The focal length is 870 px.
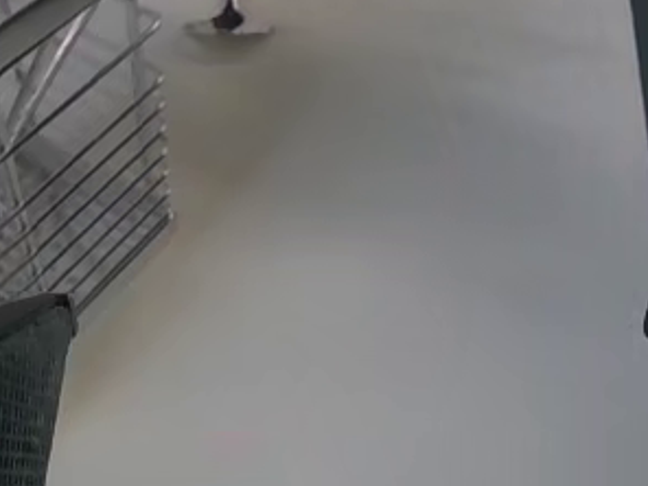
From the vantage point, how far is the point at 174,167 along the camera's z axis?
33.8cm

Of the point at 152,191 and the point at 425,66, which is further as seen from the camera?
the point at 425,66

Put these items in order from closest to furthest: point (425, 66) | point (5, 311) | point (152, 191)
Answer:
1. point (5, 311)
2. point (152, 191)
3. point (425, 66)

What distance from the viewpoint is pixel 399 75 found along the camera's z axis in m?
0.386

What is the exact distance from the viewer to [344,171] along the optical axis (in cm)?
34.6

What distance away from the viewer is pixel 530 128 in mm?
375

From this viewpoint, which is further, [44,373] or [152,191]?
[152,191]

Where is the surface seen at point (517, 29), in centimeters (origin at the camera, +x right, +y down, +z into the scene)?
(9.2, -10.2, 41.8)

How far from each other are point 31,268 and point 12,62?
0.300ft

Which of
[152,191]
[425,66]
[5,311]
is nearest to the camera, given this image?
[5,311]

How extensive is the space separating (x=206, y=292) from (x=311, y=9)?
16.7 centimetres

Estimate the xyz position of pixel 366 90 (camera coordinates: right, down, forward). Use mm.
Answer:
(18, -66, 377)

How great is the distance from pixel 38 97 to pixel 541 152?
0.222 metres

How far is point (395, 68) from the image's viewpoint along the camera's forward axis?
389 mm

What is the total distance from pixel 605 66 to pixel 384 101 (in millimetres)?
113

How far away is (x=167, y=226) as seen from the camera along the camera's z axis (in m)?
0.317

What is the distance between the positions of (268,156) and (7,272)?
123mm

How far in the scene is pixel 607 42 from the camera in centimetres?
42.2

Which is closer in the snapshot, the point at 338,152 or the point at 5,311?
the point at 5,311

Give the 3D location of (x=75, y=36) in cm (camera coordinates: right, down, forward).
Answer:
(-6.3, -5.3, 21.9)

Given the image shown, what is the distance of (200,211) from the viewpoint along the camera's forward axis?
0.326m

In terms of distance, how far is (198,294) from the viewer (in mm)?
302

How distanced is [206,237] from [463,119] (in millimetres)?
127
